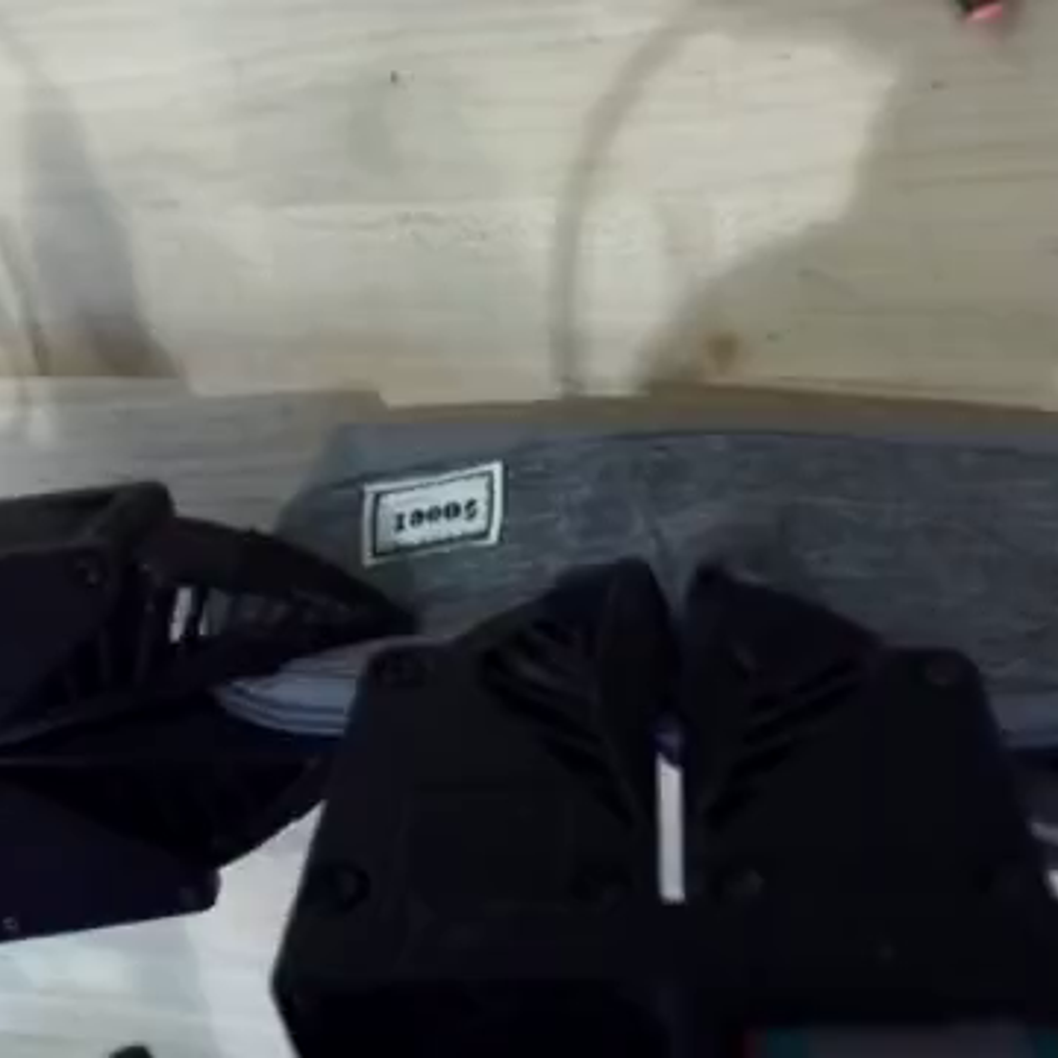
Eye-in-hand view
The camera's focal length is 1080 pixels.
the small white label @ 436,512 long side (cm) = 3.5
